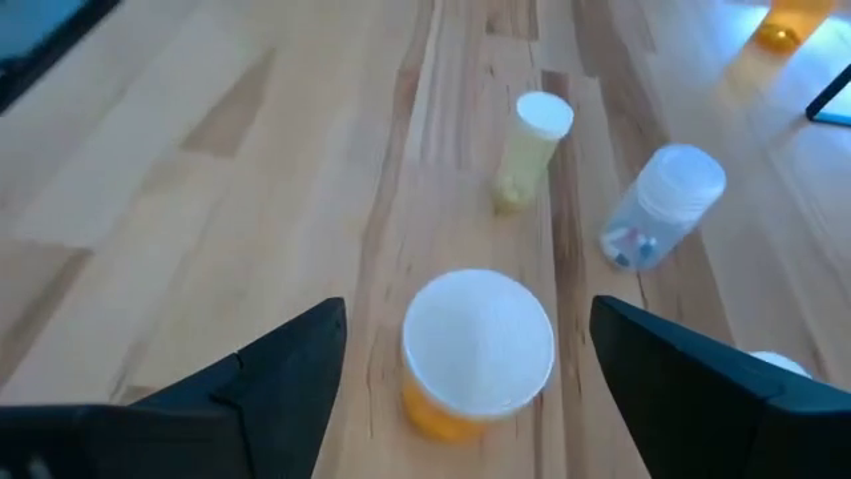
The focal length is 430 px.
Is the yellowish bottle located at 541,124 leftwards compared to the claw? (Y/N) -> N
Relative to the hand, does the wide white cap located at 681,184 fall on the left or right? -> Right.
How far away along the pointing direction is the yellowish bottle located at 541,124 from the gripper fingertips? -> 10.4 centimeters from the fingertips.
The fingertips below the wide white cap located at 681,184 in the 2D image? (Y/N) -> Y.
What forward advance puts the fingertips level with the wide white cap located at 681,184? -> 8.2 centimeters or so.
